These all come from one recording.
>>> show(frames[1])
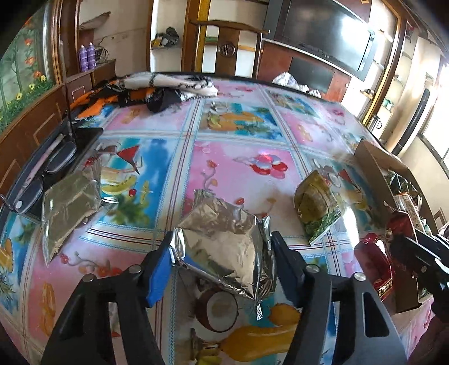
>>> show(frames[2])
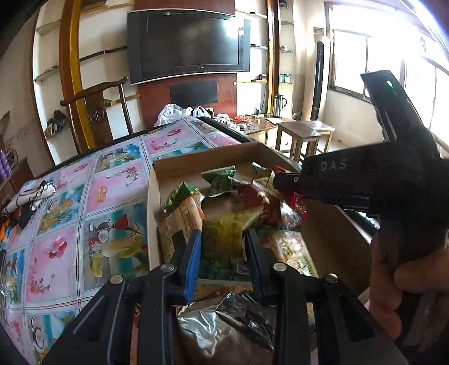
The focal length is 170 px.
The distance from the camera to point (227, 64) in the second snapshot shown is 141.4 centimetres.
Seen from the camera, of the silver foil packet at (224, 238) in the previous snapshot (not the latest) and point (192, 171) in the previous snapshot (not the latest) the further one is point (192, 171) in the previous snapshot (not the latest).
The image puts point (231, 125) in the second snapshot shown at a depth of 157.6 centimetres.
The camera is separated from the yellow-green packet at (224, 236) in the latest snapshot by 10.5 centimetres.
